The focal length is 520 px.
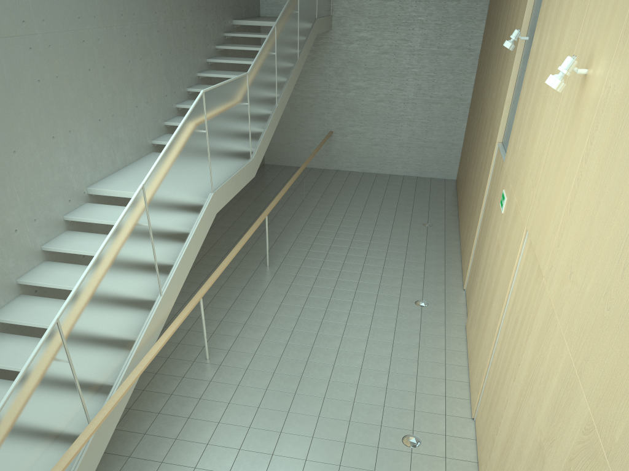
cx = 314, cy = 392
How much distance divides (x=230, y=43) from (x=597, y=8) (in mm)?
8591

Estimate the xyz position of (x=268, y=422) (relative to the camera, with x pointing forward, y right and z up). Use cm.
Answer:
(529, -47, -32)

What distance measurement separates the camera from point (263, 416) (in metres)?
5.37

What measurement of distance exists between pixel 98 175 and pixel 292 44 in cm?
419

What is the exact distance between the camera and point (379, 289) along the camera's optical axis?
305 inches

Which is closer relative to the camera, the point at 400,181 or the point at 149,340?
the point at 149,340

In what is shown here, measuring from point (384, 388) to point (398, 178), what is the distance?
328 inches

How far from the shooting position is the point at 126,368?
4.51m

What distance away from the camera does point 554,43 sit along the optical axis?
13.4 ft

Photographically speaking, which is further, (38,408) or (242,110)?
(242,110)

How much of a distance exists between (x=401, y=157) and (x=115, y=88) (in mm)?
7633

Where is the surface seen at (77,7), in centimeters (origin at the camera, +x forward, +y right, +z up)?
(553, -252, 408)

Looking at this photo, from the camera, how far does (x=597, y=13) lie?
307 centimetres

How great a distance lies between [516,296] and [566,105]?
140 cm

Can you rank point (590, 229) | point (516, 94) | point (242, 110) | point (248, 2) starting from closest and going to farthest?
point (590, 229) → point (516, 94) → point (242, 110) → point (248, 2)

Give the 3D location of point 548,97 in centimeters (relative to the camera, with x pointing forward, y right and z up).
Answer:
(404, 181, 228)

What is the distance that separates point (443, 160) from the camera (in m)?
12.2

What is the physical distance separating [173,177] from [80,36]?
7.61 ft

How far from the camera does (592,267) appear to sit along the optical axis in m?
2.57

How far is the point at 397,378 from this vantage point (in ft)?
19.6

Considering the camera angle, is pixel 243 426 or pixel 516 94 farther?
pixel 516 94

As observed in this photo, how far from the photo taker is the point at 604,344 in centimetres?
229

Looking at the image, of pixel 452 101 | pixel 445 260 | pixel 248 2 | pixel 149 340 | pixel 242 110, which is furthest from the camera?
pixel 452 101
